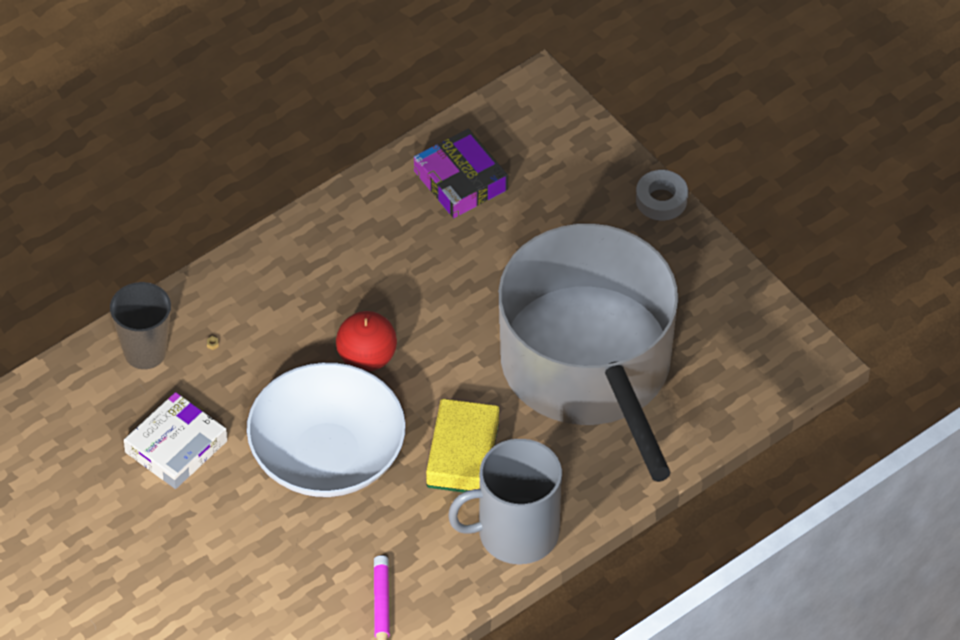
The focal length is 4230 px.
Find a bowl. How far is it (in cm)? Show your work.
Location: (326, 429)
Opposite edges: (247, 430), (404, 430)
Apparent size = 404 − 247 = 157 px
Physical size ≈ 17.5 cm
Depth = focal length × physical size ÷ apparent size = 4230 × 17.5 ÷ 157 = 471.5 cm
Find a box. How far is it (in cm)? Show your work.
Location: (175, 440)
Opposite edges: (146, 467), (204, 413)
Apparent size = √((204 − 146)² + (467 − 413)²) = 79 px
Physical size ≈ 9.1 cm
Depth = focal length × physical size ÷ apparent size = 4230 × 9.1 ÷ 79 = 487.3 cm
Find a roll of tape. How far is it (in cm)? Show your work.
Location: (663, 183)
Opposite edges: (636, 195), (686, 195)
Apparent size = 686 − 636 = 50 px
Physical size ≈ 5.8 cm
Depth = focal length × physical size ÷ apparent size = 4230 × 5.8 ÷ 50 = 490.7 cm
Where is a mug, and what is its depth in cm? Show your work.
Location: (516, 502)
Opposite edges: (486, 549), (552, 453)
Apparent size = √((552 − 486)² + (549 − 453)²) = 116 px
Physical size ≈ 13.4 cm
Depth = focal length × physical size ÷ apparent size = 4230 × 13.4 ÷ 116 = 488.6 cm
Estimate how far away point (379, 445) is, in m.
4.731
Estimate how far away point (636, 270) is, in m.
4.816
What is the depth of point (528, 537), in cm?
461.1
